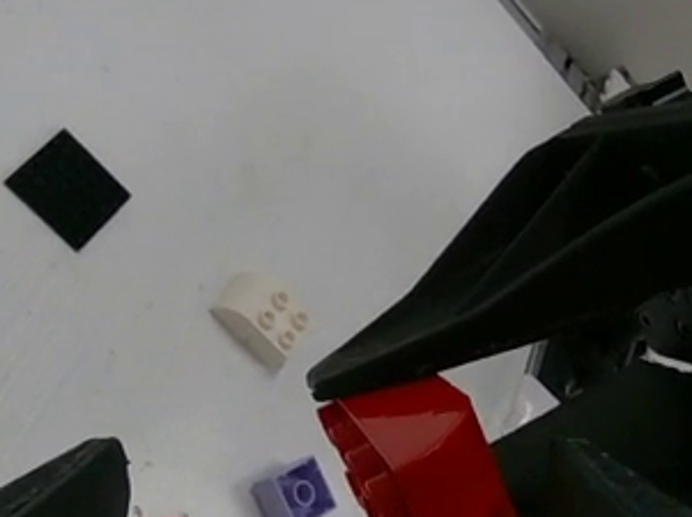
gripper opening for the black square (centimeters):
4.6
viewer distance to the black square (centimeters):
45.0
